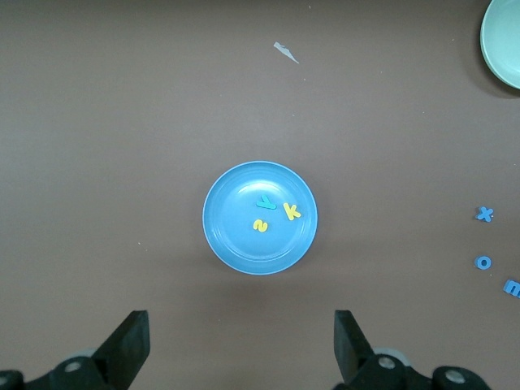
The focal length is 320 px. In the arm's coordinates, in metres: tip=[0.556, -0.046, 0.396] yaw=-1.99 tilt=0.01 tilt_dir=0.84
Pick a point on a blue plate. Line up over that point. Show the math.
Blue plate: pixel (258, 211)
Where the gripper would land: (260, 215)
Error right in the image: about -0.002 m
Error up in the image: about 0.006 m
Image right, in the arm's axes = (cos(yaw), sin(yaw)) = (cos(-1.99), sin(-1.99)) = (-0.407, -0.913)
Image up, in the arm's axes = (-sin(yaw), cos(yaw)) = (0.913, -0.407)
Move = error right * image right + error up * image up = -0.002 * (-0.407, -0.913) + 0.006 * (0.913, -0.407) = (0.006, -0.001) m
New position = tip + move = (0.556, -0.046) + (0.006, -0.001) = (0.562, -0.047) m
Length of the move = sqrt(0.006^2 + (-0.001)^2) = 0.006 m
Lined up before moving (within 0.02 m)? 0.006 < 0.02, so yes
